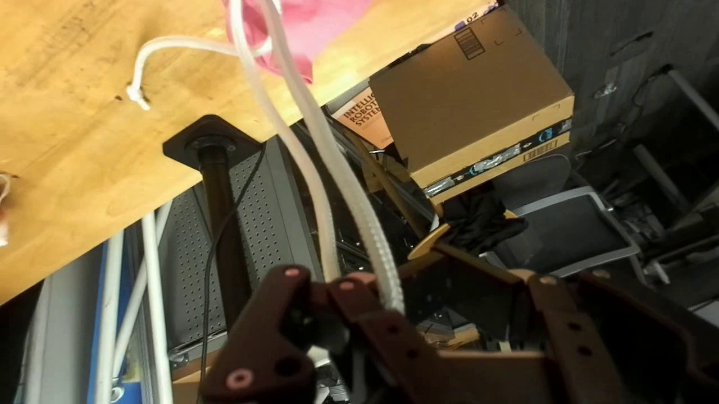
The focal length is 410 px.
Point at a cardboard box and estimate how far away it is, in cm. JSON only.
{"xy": [475, 100], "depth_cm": 83.2}
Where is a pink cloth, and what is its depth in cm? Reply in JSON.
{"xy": [315, 18], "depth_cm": 34.4}
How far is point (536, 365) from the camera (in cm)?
8.6
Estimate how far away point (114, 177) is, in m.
0.465
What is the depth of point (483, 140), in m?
0.809
